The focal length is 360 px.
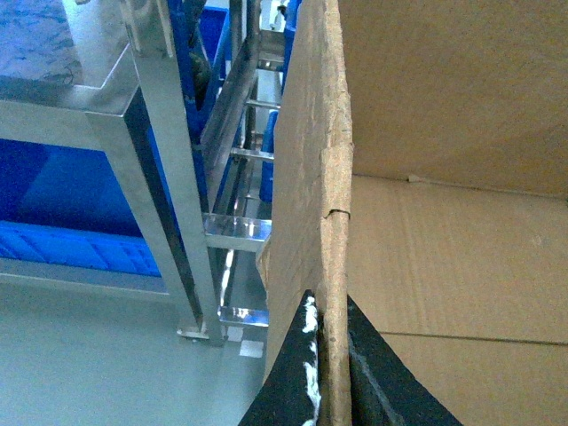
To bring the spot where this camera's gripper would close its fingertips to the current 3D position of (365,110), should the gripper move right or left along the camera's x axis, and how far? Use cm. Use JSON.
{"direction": "right", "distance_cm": 4.5}

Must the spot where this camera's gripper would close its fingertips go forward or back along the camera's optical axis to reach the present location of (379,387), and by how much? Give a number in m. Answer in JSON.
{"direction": "back", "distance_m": 0.035}

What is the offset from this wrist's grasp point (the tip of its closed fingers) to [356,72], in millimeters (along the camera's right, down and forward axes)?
(33, -121, 137)

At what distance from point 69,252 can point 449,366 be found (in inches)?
27.52

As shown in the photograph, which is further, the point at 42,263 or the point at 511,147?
the point at 42,263

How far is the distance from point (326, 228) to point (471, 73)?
8.27 inches

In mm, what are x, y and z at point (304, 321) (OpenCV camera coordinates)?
(3, 22, 79)

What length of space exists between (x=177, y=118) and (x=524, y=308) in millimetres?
351

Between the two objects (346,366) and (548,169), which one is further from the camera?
(548,169)

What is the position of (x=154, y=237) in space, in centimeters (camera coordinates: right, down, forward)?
(-19.9, 2.4, 52.2)

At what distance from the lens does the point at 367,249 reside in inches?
11.97

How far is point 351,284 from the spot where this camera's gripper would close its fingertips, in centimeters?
19.2

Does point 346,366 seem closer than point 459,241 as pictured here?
Yes

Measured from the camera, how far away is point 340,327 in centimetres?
7.8

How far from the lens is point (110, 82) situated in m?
0.341

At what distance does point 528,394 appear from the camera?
26.7cm

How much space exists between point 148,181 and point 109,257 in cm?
37.0

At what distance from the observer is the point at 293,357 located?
70 millimetres

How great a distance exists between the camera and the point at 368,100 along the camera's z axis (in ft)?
0.849

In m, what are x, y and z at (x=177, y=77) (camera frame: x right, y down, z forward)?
(-0.099, -0.123, 0.308)

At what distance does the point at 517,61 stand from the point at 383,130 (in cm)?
9.6

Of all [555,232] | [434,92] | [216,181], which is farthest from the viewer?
[216,181]

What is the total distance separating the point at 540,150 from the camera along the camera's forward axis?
0.991 feet

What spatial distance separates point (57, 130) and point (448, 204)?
378mm

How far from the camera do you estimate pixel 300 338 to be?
7.4 cm

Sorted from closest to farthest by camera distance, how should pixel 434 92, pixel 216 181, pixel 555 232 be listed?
pixel 434 92 → pixel 555 232 → pixel 216 181

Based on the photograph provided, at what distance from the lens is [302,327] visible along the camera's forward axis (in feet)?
0.253
